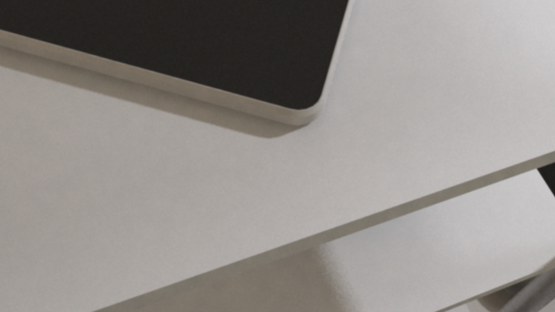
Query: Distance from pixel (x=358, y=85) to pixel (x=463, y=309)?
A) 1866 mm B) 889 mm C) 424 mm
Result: C
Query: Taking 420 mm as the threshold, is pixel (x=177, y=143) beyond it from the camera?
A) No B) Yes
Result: A
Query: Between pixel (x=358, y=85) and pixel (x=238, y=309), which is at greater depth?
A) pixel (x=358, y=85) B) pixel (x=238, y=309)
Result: B
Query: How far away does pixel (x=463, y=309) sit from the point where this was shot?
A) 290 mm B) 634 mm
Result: B
